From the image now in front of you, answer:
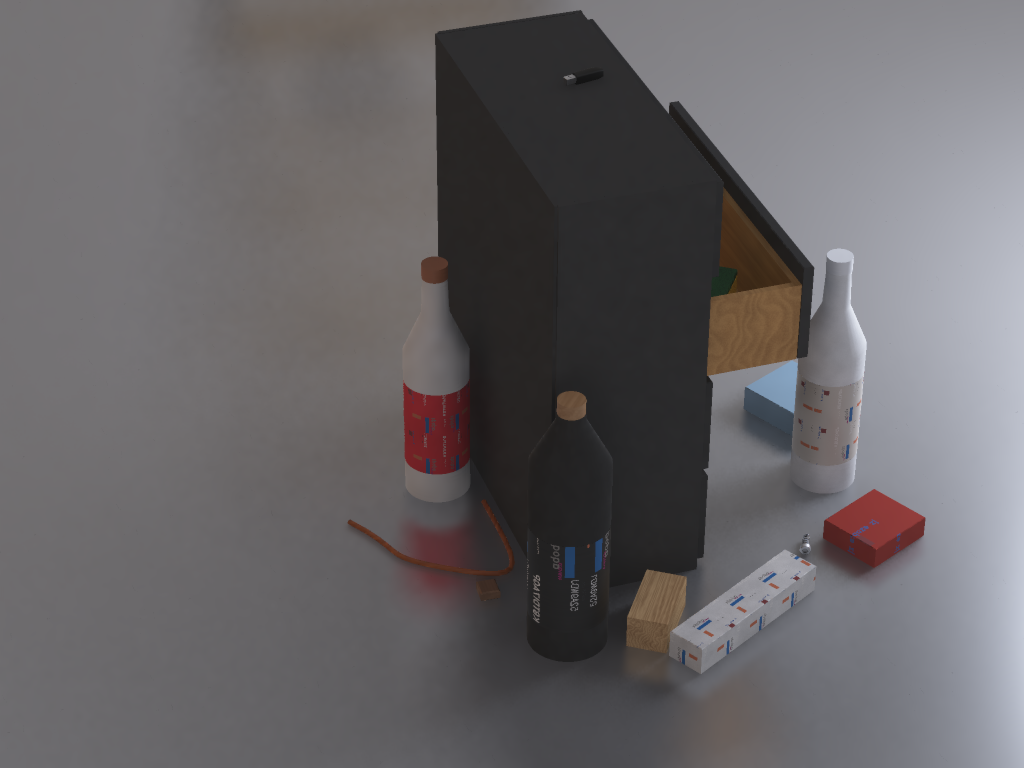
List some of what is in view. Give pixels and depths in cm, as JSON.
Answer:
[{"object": "box", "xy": [742, 611], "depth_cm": 292.2}]

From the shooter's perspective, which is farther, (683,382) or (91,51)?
(91,51)

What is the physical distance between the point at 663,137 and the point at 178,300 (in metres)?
0.902

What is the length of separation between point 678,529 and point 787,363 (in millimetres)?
404

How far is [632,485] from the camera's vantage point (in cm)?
294.2

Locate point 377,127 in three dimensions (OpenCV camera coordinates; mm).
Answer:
(-192, -367, 3882)

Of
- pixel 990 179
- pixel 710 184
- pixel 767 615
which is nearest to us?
pixel 710 184

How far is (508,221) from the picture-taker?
2881mm

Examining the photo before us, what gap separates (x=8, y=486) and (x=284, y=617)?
0.415 meters

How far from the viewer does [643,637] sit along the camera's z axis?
2.915 metres

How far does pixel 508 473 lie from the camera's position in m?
3.064

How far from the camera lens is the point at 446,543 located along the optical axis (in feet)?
10.095

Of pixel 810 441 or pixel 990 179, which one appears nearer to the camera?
pixel 810 441

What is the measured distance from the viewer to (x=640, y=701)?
112.33 inches

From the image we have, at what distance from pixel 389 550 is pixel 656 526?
30.8cm

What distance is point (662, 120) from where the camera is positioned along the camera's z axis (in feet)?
9.392

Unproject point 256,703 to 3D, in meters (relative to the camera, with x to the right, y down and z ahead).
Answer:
(-0.268, 0.335, 2.849)

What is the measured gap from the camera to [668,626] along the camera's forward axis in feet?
9.518
